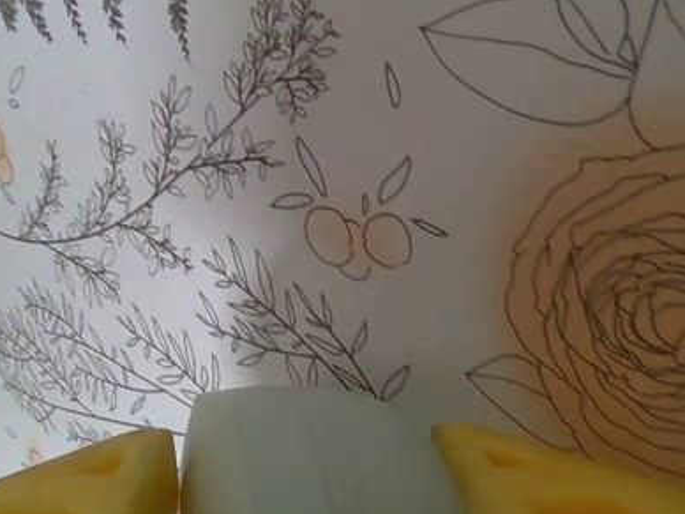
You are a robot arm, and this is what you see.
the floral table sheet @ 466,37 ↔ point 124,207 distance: 8.2 centimetres
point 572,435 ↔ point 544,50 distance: 4.8 centimetres
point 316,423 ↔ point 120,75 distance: 7.8 centimetres
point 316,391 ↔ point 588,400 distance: 3.5 centimetres
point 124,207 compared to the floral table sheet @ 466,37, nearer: the floral table sheet @ 466,37
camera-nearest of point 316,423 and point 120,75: point 316,423
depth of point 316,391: 9.7 centimetres
